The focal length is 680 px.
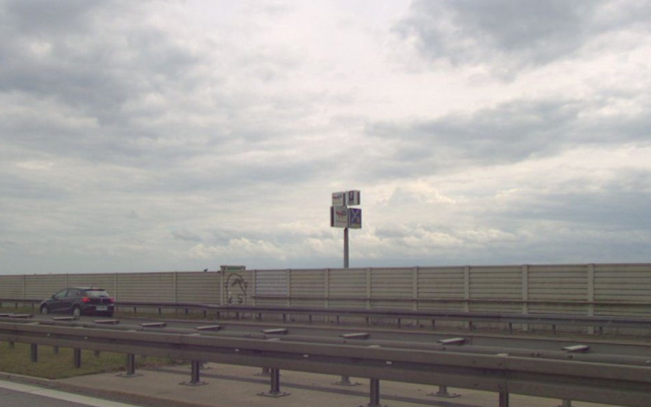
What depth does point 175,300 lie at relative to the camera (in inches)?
1313

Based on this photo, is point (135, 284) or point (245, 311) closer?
point (245, 311)

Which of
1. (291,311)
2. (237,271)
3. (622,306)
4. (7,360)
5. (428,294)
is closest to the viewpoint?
(7,360)

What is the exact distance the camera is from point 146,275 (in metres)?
34.8

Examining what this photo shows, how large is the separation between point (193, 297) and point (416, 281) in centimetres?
1284

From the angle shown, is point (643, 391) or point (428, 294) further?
point (428, 294)

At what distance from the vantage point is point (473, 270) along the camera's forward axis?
77.2ft

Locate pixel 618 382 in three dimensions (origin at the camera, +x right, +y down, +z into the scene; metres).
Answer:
(2.15, 1.30, 5.12)

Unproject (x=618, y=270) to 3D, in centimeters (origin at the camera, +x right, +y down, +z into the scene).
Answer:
(865, 200, 2091)

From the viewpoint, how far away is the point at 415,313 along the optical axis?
76.3 ft

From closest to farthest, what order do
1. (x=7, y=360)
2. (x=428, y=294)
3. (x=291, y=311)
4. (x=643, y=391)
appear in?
1. (x=643, y=391)
2. (x=7, y=360)
3. (x=428, y=294)
4. (x=291, y=311)

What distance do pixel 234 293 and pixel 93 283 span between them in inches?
468

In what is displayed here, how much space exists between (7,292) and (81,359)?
36.5m

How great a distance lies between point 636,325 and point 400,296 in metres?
8.22

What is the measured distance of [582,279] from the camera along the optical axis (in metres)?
21.5

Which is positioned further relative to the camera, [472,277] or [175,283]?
[175,283]

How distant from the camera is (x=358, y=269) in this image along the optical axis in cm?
2637

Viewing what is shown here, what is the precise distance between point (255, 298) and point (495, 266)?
10.8 meters

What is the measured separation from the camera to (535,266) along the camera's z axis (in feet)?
73.2

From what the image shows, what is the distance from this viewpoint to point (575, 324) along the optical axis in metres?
20.3

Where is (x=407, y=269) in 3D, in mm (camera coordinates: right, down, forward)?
(2990, 2393, 25087)

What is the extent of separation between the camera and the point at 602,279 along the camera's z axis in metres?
21.1

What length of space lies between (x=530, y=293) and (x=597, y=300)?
201 cm
